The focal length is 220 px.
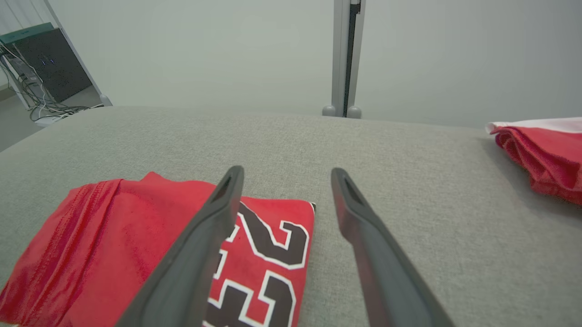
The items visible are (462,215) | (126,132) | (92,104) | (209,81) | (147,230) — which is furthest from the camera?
(92,104)

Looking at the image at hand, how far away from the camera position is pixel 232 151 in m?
0.297

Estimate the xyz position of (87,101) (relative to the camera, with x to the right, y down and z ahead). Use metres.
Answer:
(-1.496, -0.436, 1.597)

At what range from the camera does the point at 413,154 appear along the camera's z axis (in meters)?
0.270

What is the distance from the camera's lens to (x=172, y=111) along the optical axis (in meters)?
0.453

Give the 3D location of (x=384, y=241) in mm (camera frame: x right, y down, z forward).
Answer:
(30, 25, 69)

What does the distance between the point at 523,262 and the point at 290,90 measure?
1.990 feet

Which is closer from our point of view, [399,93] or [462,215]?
[462,215]

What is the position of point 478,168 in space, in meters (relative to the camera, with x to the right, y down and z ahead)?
(0.209, 0.008, 0.241)

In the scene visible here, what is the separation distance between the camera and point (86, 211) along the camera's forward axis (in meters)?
0.174

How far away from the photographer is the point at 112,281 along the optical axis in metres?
0.141

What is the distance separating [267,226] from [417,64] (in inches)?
21.84

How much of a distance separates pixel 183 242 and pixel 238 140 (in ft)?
0.867

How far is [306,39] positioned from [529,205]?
538 mm

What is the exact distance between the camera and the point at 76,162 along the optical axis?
1.019ft

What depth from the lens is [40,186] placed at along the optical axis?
27.1 centimetres

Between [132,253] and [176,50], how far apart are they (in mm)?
726

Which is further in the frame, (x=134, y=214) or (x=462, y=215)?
(x=462, y=215)

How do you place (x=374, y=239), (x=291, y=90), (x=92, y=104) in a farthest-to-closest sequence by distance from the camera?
(x=92, y=104) → (x=291, y=90) → (x=374, y=239)

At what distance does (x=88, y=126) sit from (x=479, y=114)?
0.872 m

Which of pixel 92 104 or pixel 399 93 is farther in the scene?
pixel 92 104

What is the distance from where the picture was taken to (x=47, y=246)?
0.148 meters

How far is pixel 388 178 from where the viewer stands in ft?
0.776
